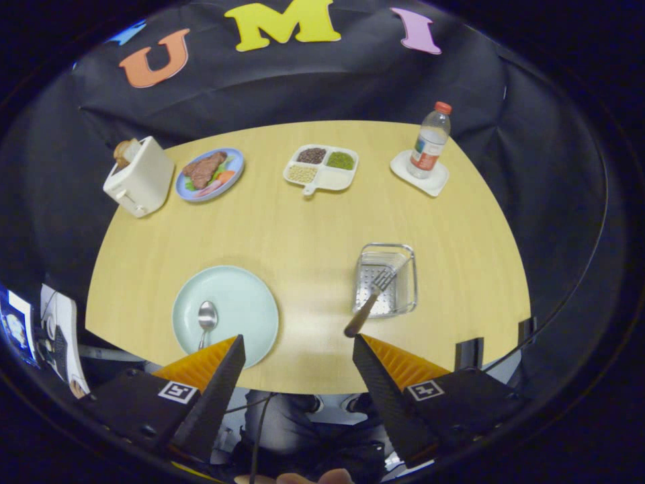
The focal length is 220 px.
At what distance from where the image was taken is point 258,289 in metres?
0.342

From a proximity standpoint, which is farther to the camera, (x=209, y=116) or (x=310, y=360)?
(x=209, y=116)

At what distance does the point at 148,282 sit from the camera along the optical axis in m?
0.357

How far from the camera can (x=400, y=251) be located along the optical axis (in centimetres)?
37.8

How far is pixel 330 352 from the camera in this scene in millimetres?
295

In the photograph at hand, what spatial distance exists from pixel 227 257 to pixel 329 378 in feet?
1.009

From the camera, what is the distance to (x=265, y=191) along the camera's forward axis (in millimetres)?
472

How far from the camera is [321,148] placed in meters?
0.529

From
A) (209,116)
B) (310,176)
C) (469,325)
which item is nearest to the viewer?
(469,325)

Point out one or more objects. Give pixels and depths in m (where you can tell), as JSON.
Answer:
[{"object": "fork", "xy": [371, 299]}, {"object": "wire cutlery holder", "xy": [406, 282]}, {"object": "metal spoon", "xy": [206, 320], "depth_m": 0.307}, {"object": "bottle", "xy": [429, 141], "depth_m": 0.360}, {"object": "white toaster", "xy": [140, 178], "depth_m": 0.355}, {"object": "pale green plate", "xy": [244, 296], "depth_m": 0.340}]

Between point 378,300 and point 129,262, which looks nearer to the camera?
point 378,300

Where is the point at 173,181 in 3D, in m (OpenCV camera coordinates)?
(-0.458, -0.220, 0.530)

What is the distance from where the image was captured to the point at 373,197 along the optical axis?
449 mm

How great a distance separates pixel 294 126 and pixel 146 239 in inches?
24.10

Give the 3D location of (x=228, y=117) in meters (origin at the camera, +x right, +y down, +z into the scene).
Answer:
(-0.360, -0.577, 0.669)

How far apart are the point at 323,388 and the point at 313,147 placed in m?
0.619

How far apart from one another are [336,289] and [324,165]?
1.093 ft

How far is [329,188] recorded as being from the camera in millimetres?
446
